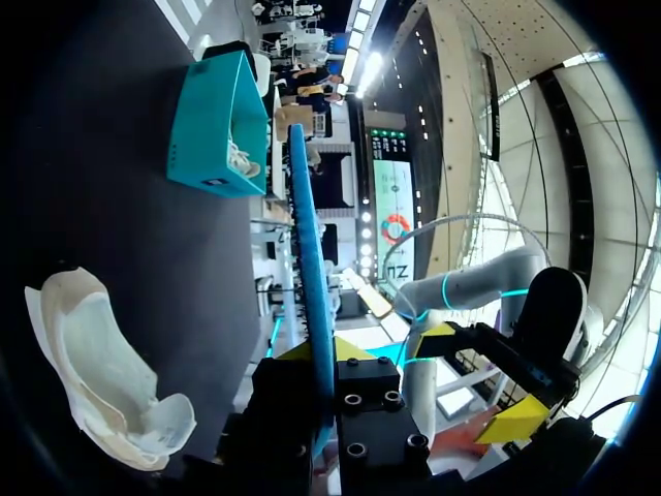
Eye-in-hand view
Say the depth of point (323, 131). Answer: 4839 millimeters
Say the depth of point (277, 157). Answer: 2105 millimeters
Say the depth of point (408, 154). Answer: 6366 millimeters
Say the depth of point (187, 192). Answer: 413 millimeters
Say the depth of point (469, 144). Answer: 4516 millimeters
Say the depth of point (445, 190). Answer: 5412 millimeters
